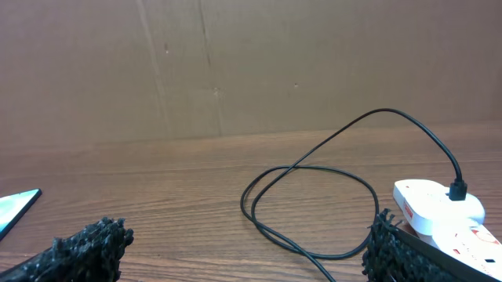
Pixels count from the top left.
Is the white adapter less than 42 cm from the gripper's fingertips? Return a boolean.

true

